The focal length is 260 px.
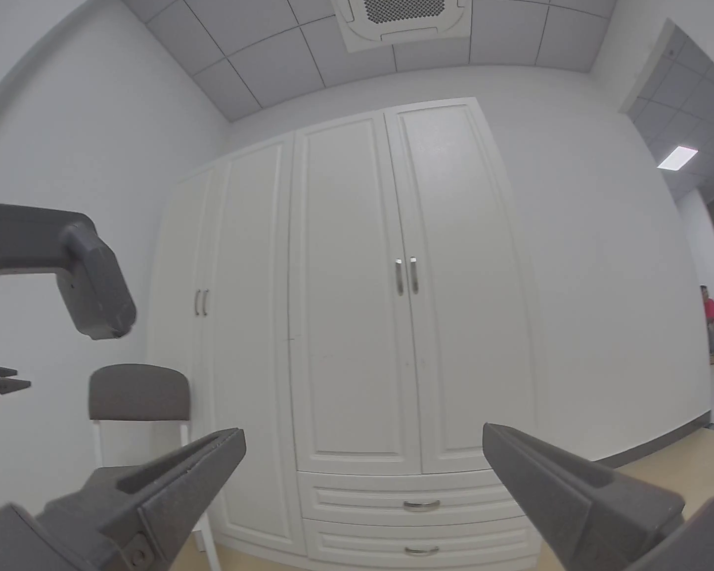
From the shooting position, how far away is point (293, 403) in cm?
75.8

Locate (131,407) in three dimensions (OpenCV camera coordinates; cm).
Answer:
(-79.8, 41.4, 65.6)

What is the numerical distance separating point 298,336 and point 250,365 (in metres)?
0.210

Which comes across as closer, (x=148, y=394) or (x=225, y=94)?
(x=148, y=394)

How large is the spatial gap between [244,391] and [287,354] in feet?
0.715

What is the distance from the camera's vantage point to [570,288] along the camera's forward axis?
111.2 centimetres

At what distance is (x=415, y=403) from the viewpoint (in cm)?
68.2

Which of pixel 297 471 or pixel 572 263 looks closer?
pixel 297 471

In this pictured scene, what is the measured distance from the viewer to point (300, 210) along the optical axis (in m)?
0.923

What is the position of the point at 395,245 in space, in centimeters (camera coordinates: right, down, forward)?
(12.2, -12.8, 80.8)

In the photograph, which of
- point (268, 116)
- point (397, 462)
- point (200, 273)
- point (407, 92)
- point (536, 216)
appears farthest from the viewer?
point (268, 116)

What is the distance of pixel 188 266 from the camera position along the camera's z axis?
39.49 inches

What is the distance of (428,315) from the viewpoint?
734mm

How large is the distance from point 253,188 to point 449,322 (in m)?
0.923

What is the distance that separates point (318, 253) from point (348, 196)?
23.6 cm

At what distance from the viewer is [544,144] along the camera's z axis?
133.1cm

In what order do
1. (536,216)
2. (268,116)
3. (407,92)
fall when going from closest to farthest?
(536,216)
(407,92)
(268,116)

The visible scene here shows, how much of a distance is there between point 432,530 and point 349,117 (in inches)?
60.27

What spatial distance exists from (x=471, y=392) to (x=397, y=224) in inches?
22.11

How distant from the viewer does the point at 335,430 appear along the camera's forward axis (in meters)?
0.710

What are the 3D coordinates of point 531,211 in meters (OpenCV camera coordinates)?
(0.983, -0.432, 1.258)

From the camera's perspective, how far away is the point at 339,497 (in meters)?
0.650

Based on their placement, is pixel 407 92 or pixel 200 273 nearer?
pixel 200 273
